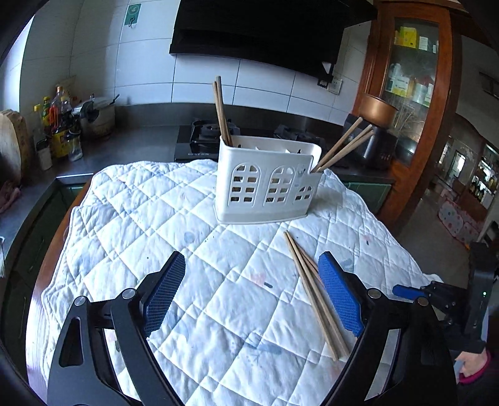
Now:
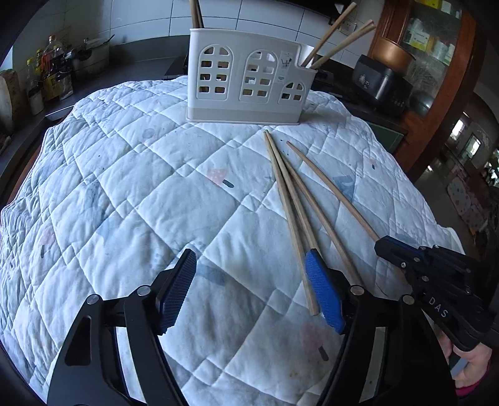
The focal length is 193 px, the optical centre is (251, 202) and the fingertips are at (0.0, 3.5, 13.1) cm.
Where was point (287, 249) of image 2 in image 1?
[314, 324]
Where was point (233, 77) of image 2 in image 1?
[259, 189]
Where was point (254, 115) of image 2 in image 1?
[274, 216]
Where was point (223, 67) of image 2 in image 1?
[251, 182]
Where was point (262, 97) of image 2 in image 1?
[280, 202]
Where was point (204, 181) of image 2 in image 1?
[251, 285]
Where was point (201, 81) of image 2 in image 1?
[233, 193]
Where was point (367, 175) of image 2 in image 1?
[363, 253]
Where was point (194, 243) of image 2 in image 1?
[255, 332]
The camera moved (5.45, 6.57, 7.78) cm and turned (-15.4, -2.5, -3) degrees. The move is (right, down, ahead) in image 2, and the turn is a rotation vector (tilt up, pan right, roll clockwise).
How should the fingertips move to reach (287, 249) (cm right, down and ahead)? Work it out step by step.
Same point in image 1: (314, 324)
Lens distortion: too large to triangulate
Depth by eye ≈ 16.0 cm
Right of the camera ≈ 3.0 cm
Down from the camera ≈ 4.1 cm
From the fingertips = (right, down, depth) - fingertips = (3.0, 4.1, 16.0) - (0.0, 3.5, 13.1) = (3.0, 0.6, 2.9) cm
Between the fingers? no
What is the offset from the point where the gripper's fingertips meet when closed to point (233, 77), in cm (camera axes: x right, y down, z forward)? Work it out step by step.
Same point in image 1: (259, 189)
Lens distortion: too large to triangulate
Depth by eye ≈ 21.9 cm
Right of the camera ≈ -2.5 cm
Down from the camera ≈ -16.6 cm
From the fingertips = (right, down, depth) - fingertips = (-2.5, -16.6, 21.9) - (0.0, 3.5, 13.1) = (-2.5, -20.1, 8.8) cm
Between the fingers? no
